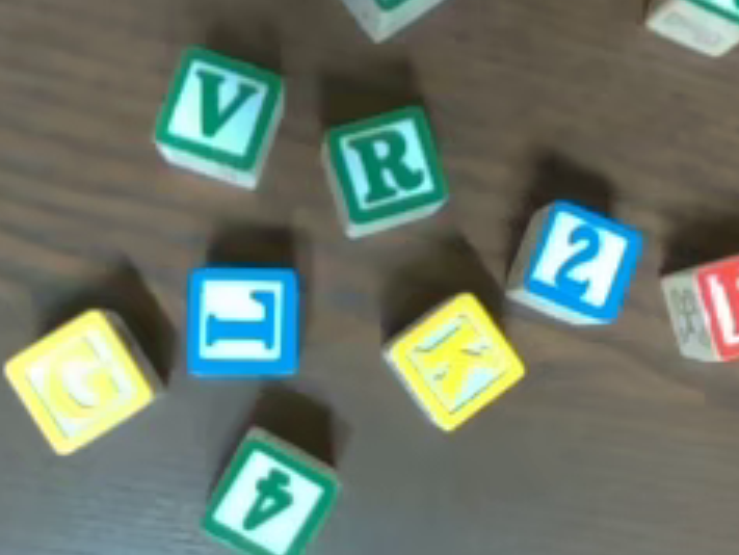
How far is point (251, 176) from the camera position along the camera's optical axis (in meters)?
0.299

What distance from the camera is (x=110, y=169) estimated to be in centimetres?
32.1

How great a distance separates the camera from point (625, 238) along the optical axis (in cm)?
30.1

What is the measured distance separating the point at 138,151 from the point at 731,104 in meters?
0.197

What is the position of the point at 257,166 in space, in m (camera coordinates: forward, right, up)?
(0.302, -0.032, 0.033)

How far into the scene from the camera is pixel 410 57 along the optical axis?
331mm

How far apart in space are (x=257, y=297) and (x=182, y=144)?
0.048m

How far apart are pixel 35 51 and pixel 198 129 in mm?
67

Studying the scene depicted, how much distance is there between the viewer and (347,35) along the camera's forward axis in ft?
1.082

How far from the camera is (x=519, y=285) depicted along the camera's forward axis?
0.997 ft

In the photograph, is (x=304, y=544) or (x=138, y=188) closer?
(x=304, y=544)

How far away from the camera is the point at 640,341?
0.330 metres

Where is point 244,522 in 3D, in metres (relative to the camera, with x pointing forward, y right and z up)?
(0.288, -0.034, -0.068)

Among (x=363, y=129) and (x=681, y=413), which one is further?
(x=681, y=413)

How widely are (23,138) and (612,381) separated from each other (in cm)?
20.1

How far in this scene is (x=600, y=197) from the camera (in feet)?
1.090

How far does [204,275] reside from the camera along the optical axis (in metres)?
0.291

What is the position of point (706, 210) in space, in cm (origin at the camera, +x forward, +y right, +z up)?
(33.5, 11.5, 2.3)

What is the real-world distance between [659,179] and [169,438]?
0.587ft

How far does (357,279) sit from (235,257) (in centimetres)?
3.9
